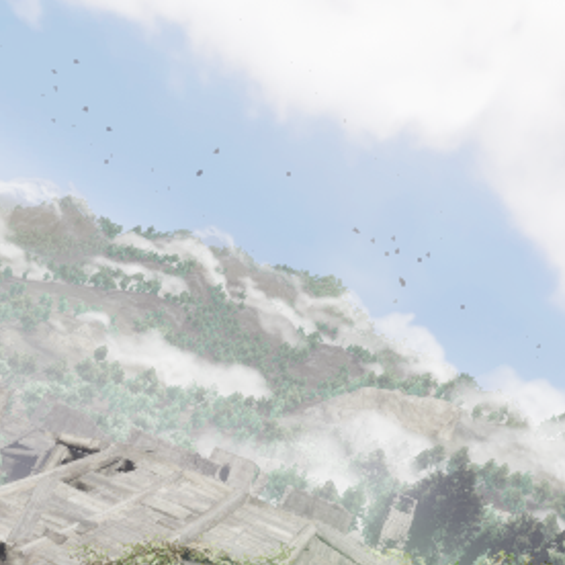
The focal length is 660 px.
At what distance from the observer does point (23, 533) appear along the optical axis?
1566 cm

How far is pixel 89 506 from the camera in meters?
17.6

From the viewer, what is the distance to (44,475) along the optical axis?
18.6m

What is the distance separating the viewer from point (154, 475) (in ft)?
66.0

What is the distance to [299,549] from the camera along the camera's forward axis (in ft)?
56.9

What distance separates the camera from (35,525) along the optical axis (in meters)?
16.2

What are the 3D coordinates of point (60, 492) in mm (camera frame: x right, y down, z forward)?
(-5911, 5836, 18056)

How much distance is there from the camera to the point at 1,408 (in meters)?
37.7

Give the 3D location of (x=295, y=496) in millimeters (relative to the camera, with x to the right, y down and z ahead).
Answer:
(1183, 17076, 49893)

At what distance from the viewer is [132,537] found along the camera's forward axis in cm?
1646

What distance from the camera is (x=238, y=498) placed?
19.1 metres
